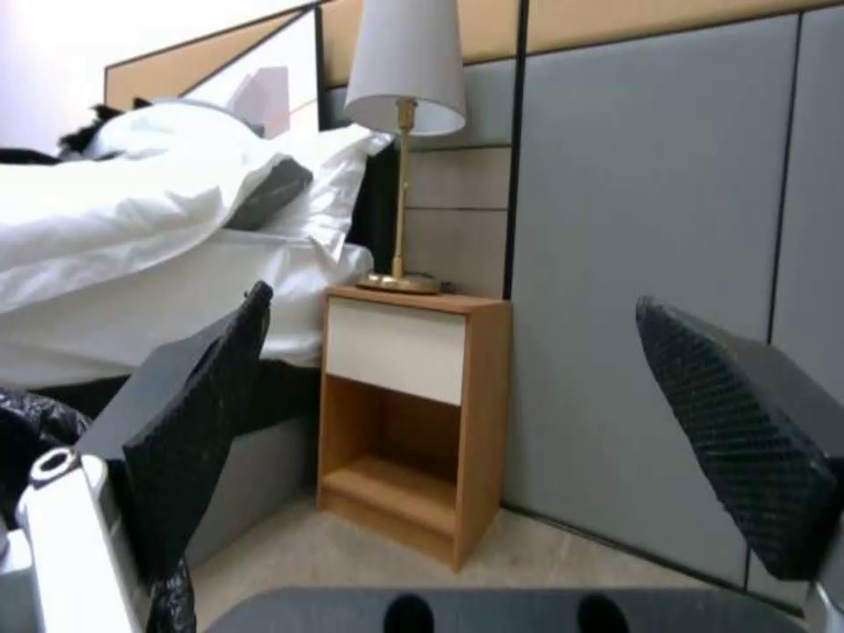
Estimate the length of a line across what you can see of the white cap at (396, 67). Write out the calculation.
Real span: about 25.6 cm
Endpoints: (352, 67), (462, 67)
Apparent span = 462 - 352 = 110 px
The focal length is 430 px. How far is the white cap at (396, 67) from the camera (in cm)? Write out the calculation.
Depth = focal length * real span / apparent span = 430 * 25.6 / 110 = 100.1 cm
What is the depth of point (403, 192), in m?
1.058
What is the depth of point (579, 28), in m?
1.003
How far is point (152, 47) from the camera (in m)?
1.856
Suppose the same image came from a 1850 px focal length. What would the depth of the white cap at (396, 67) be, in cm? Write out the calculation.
Depth = focal length * real span / apparent span = 1850 * 25.6 / 110 = 430.5 cm
